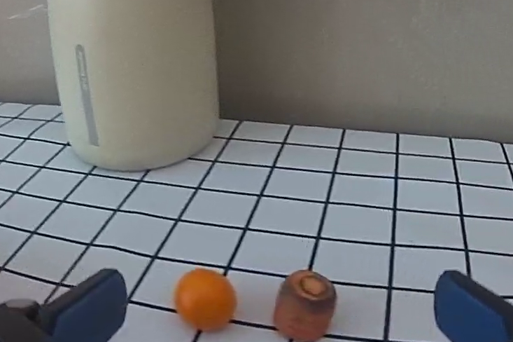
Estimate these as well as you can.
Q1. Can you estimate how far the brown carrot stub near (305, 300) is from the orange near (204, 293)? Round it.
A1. 5 centimeters

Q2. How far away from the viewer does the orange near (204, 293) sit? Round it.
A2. 25 centimeters

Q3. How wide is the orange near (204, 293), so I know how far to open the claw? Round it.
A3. 3 centimeters

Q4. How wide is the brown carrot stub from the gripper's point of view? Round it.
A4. 3 centimeters

